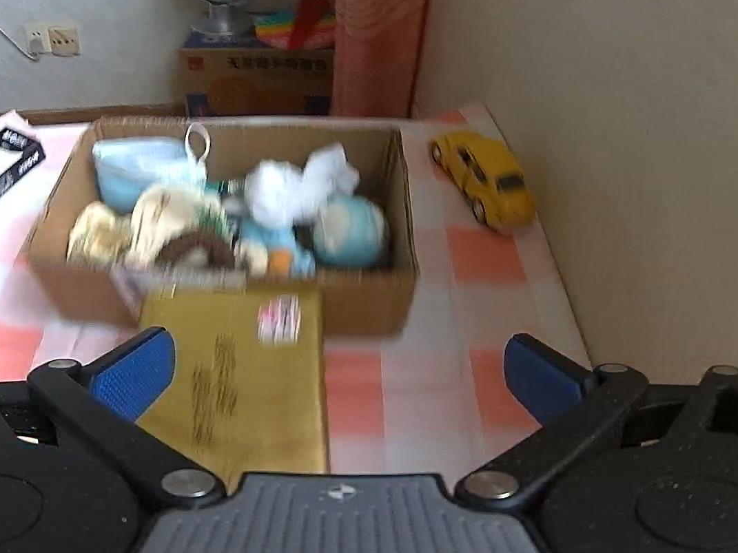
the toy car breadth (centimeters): 5.1
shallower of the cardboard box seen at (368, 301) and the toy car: cardboard box
